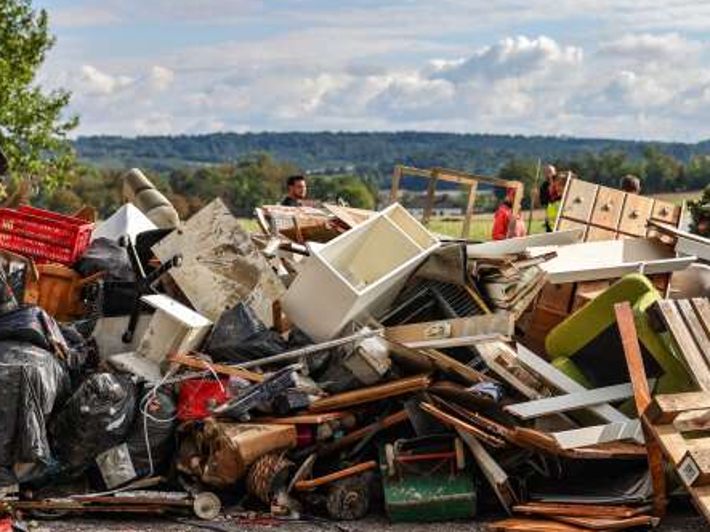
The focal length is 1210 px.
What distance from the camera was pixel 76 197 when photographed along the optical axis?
54953mm

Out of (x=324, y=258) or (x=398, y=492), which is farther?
(x=324, y=258)

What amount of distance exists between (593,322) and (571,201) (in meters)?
3.64

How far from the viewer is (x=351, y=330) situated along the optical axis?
7.65 meters

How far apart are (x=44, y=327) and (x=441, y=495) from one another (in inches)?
101

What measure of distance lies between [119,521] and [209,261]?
2199 mm

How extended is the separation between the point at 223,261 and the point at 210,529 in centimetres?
235

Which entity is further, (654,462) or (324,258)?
(324,258)

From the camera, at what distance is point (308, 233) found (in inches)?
391

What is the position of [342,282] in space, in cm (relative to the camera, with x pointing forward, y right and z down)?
(753, -8, 11)

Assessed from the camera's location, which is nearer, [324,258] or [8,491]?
[8,491]

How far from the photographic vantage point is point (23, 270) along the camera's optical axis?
8264 mm

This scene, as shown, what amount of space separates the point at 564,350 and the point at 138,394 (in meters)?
2.56

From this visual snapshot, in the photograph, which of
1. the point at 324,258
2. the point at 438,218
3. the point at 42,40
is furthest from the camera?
the point at 42,40

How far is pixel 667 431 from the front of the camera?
6186 mm

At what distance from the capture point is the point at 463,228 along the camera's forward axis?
11.5 meters

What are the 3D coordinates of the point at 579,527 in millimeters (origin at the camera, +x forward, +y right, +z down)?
(6154, 1142, 1334)

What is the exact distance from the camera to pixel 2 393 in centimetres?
678

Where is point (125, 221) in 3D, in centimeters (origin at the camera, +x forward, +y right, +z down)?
(938, -179, -34)

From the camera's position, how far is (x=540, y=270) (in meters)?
7.89

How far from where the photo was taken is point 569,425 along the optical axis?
22.4 ft

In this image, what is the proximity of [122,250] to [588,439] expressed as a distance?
13.0 ft

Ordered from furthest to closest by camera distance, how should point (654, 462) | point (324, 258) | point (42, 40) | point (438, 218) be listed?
point (42, 40), point (438, 218), point (324, 258), point (654, 462)
